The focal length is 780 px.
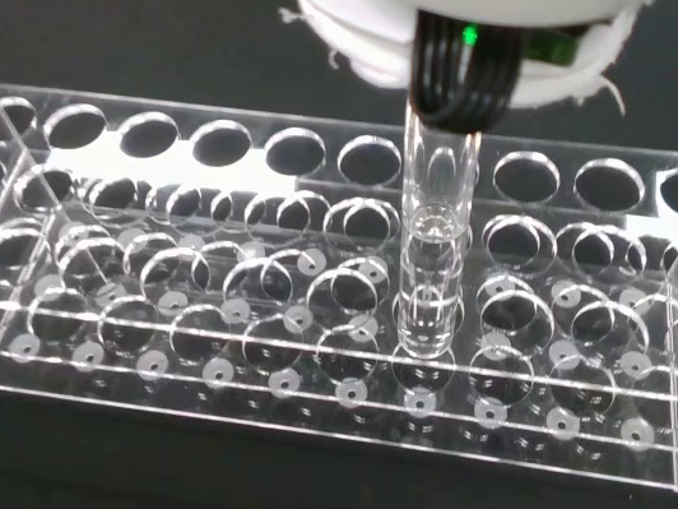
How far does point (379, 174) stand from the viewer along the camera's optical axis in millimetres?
323

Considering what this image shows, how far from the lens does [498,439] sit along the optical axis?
26.2 cm

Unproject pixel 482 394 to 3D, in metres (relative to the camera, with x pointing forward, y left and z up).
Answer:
(0.268, -0.049, -0.048)

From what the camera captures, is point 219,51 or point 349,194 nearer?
point 349,194

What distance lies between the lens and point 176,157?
9.89 inches

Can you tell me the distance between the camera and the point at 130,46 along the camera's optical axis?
1.216 feet

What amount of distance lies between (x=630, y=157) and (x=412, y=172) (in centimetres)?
10.0

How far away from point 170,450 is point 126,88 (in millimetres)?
172

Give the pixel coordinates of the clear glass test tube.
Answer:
(436, 236)

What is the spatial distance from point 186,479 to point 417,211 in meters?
0.136

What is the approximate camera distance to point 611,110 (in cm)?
33.8

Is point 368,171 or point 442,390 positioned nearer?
point 442,390

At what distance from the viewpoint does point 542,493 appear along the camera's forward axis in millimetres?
254

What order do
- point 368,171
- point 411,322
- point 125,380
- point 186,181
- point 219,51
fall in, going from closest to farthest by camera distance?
point 411,322
point 186,181
point 125,380
point 368,171
point 219,51

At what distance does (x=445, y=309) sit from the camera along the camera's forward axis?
0.215 metres

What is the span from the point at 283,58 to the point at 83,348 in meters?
0.163

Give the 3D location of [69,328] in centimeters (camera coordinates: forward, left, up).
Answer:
(28.6, 9.7, -2.7)

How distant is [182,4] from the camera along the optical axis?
38.5cm
